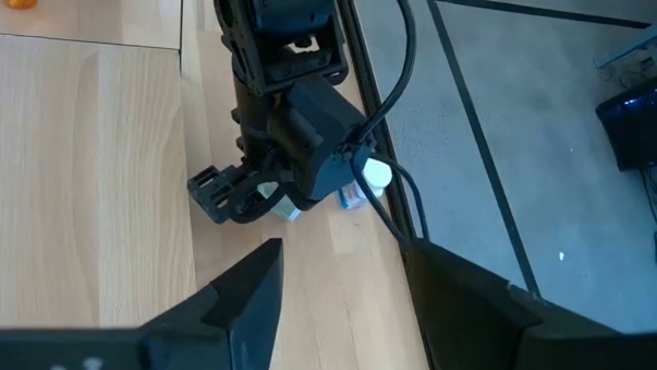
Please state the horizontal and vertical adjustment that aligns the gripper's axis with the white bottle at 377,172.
You'd move 7 cm right and 7 cm down.
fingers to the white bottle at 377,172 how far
33 cm, roughly.
